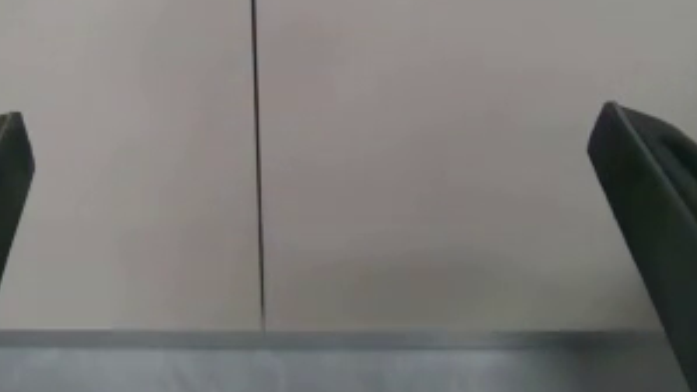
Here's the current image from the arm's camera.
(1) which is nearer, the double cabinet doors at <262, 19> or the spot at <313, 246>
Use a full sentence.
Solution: When the double cabinet doors at <262, 19> and the spot at <313, 246> are compared by distance to the camera, the closer is the double cabinet doors at <262, 19>.
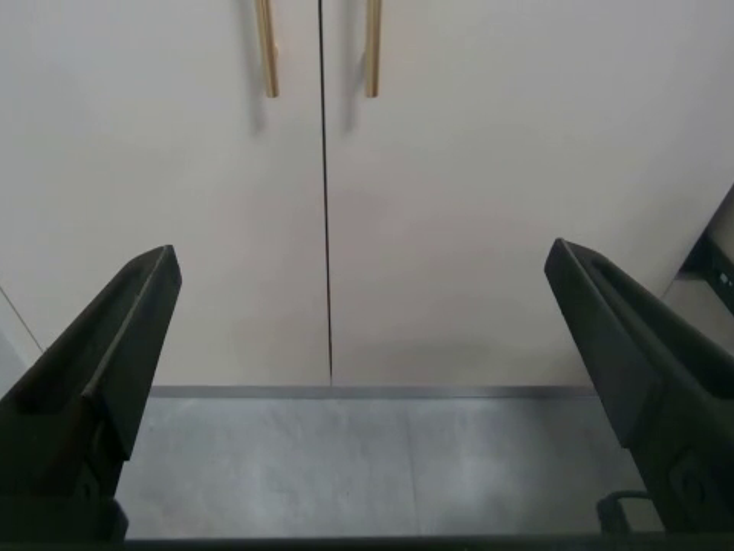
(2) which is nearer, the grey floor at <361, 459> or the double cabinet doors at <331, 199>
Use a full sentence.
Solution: When the grey floor at <361, 459> and the double cabinet doors at <331, 199> are compared by distance to the camera, the closer is the double cabinet doors.
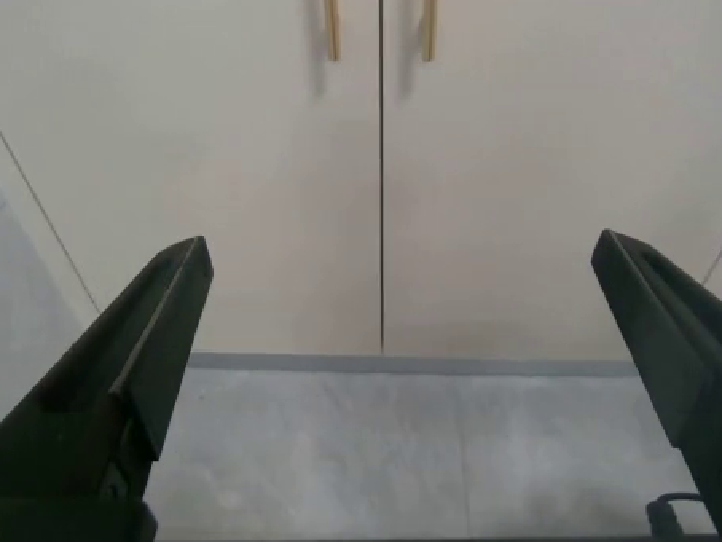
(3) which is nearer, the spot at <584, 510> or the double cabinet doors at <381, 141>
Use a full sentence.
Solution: When the spot at <584, 510> and the double cabinet doors at <381, 141> are compared by distance to the camera, the closer is the double cabinet doors at <381, 141>.
